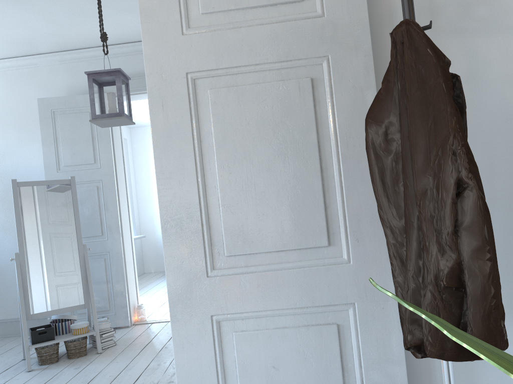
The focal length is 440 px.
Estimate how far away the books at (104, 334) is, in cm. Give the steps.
Endpoints: (92, 338), (115, 330)
Real span ~ 20.8 cm
Span in the image = sqrt((115 - 92)**2 + (338 - 330)**2) = 24 px
Depth = focal length * real span / span in the image = 440 * 20.8 / 24 = 381.3 cm
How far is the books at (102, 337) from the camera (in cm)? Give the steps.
Endpoints: (88, 338), (115, 337)
Real span ~ 22.9 cm
Span in the image = sqrt((115 - 88)**2 + (338 - 337)**2) = 27 px
Depth = focal length * real span / span in the image = 440 * 22.9 / 27 = 373.2 cm
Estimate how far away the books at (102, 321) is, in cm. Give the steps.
Endpoints: (97, 321), (109, 320)
Real span ~ 10.4 cm
Span in the image = sqrt((109 - 97)**2 + (321 - 320)**2) = 12 px
Depth = focal length * real span / span in the image = 440 * 10.4 / 12 = 381.3 cm
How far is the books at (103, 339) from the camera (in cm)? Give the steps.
Endpoints: (88, 337), (115, 337)
Real span ~ 22.7 cm
Span in the image = 115 - 88 = 27 px
Depth = focal length * real span / span in the image = 440 * 22.7 / 27 = 369.9 cm
